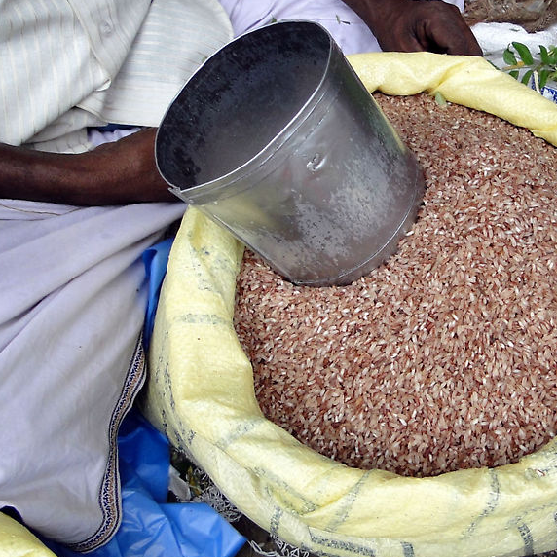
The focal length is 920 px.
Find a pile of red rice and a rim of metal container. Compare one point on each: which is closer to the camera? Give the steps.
Pile of red rice: pixel (454, 311), depth ≈ 73.7 cm
Rim of metal container: pixel (277, 137), depth ≈ 64.3 cm
Compare the depths: 64.3 < 73.7
Closer to the camera: rim of metal container
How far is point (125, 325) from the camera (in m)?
0.852
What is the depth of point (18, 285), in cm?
77.0
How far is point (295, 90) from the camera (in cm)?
75.8
